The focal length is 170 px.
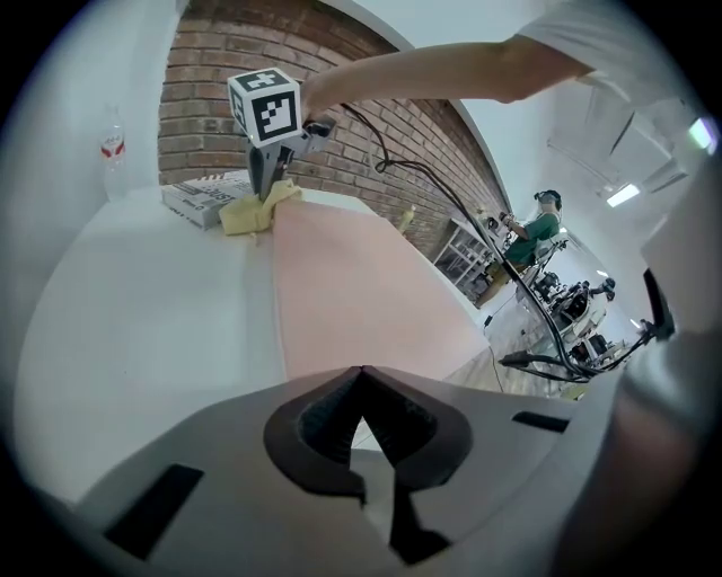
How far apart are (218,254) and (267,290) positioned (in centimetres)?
10.2

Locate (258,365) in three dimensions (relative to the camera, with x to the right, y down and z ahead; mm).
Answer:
(-96, 76, 140)

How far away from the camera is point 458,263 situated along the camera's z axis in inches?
101.77

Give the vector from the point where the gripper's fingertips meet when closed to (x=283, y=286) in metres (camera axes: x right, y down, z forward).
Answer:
(-0.080, -0.052, 0.043)

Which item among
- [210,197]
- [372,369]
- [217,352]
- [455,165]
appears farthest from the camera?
[455,165]

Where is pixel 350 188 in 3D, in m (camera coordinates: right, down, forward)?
(-0.049, -0.513, 0.825)

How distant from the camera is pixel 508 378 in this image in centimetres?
132.7

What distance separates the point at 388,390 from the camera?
0.258ft

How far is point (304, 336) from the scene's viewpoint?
0.438ft

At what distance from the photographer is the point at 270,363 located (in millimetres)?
146

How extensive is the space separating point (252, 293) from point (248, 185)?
291 millimetres

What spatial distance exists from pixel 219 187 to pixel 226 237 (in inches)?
5.70

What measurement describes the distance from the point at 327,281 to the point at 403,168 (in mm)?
1049

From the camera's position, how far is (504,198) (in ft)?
7.030

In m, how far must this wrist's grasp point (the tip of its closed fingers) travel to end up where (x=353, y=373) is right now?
0.018

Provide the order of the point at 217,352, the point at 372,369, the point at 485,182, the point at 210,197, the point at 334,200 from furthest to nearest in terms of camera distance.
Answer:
the point at 485,182 → the point at 334,200 → the point at 210,197 → the point at 217,352 → the point at 372,369

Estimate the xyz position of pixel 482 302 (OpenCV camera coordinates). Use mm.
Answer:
(1542, 212, 1870)

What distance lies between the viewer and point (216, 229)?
232 millimetres

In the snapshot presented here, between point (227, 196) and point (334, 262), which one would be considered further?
point (227, 196)

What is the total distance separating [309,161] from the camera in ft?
2.017

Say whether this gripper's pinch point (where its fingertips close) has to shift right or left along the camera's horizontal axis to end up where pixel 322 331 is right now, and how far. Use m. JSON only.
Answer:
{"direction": "left", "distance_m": 0.040}

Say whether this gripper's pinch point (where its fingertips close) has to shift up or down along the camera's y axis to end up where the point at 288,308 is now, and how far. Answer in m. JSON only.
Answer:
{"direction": "up", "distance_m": 0.033}

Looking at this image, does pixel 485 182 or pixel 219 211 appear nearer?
pixel 219 211

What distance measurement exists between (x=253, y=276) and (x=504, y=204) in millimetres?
3896

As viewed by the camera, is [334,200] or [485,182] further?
[485,182]

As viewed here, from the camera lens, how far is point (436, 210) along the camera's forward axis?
140.2 centimetres

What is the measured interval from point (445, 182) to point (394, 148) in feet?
2.174
